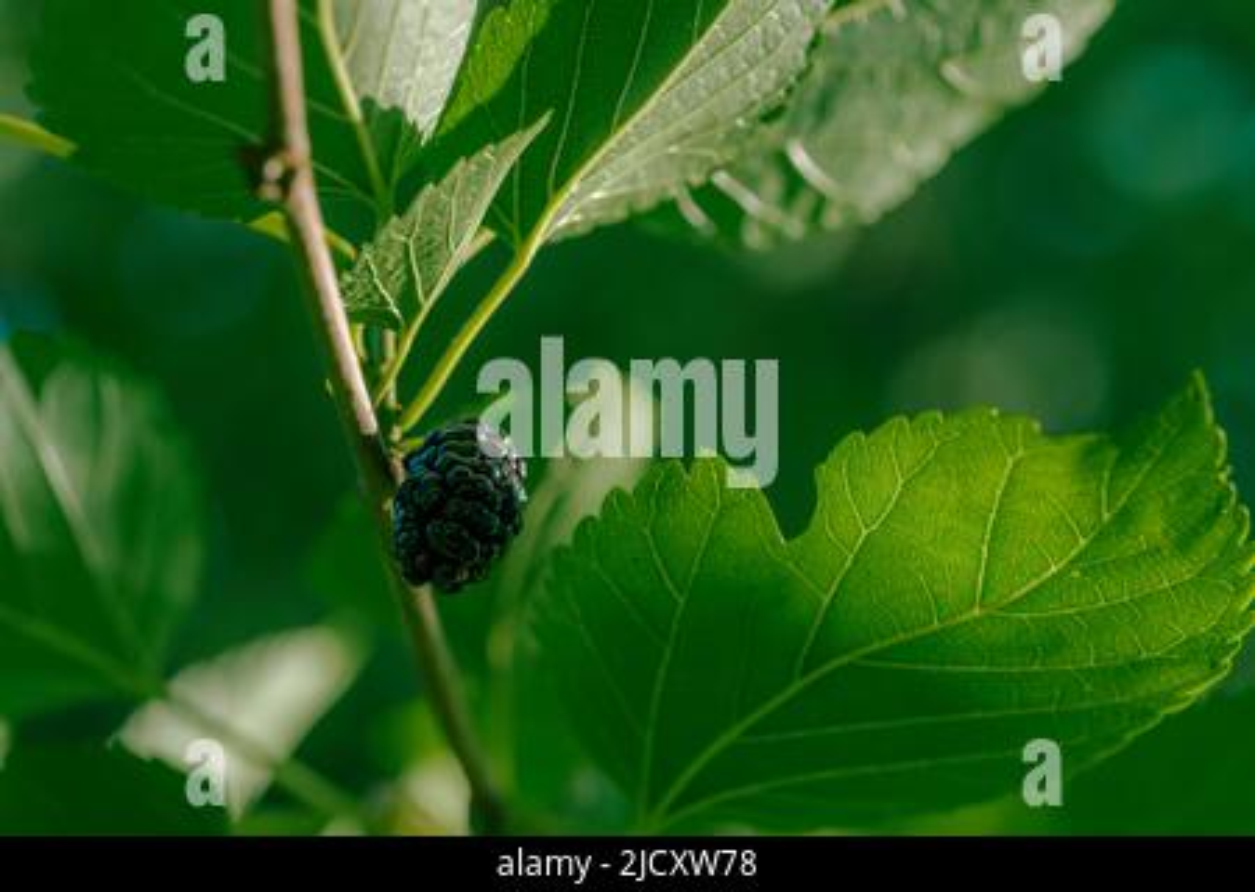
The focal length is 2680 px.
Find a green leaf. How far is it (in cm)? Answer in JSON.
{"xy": [249, 706], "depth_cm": 42.8}
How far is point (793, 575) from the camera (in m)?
0.275
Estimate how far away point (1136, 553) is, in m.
0.261
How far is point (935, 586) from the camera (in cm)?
26.8
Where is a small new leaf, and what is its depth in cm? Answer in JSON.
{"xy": [430, 241], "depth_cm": 25.9}
